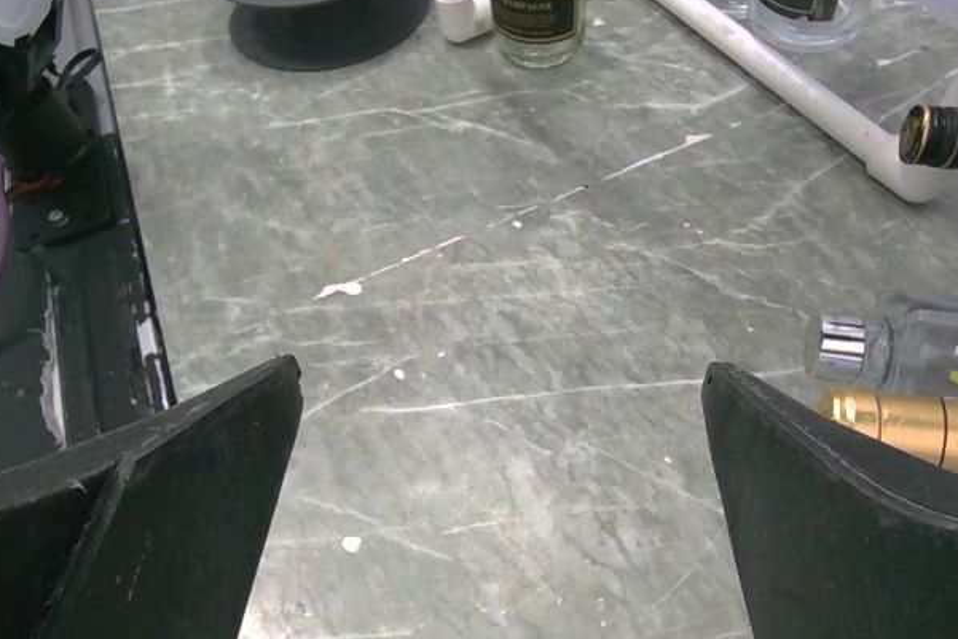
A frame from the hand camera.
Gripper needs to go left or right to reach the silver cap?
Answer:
right
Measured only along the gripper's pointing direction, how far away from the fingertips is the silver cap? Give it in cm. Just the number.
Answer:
12.3
